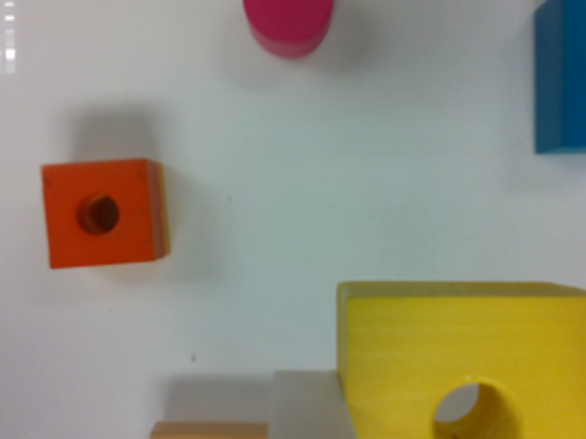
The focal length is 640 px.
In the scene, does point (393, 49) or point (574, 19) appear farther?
point (393, 49)

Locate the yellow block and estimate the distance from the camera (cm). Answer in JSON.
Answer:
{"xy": [471, 368], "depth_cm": 11.4}

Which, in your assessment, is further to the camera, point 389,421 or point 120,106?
point 120,106

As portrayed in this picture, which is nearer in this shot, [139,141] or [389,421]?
[389,421]

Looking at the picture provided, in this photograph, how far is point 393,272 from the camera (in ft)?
0.951

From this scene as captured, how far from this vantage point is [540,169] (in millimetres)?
288

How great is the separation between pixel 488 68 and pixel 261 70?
101 mm

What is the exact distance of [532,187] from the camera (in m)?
0.288

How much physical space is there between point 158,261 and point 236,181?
5.0 centimetres

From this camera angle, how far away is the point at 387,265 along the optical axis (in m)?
0.290

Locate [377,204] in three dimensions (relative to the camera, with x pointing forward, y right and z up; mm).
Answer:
(289, 38, 7)

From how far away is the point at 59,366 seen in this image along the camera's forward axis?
29.4 cm

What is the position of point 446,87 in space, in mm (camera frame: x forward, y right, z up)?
(287, 68, 59)

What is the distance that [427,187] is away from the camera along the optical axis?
289mm

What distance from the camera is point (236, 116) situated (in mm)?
289

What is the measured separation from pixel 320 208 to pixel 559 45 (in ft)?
0.392

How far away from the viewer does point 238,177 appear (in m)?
0.290

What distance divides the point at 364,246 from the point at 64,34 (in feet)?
0.536
